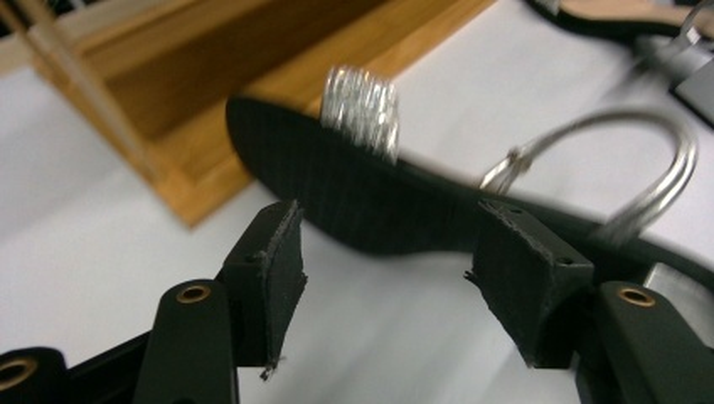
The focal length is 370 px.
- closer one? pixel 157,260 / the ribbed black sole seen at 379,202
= ribbed black sole seen at 379,202
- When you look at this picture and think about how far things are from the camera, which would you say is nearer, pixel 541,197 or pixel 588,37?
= pixel 541,197
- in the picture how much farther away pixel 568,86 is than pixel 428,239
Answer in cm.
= 12.5
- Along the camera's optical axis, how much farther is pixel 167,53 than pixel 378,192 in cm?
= 15.0
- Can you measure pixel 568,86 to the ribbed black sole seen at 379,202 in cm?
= 22.6
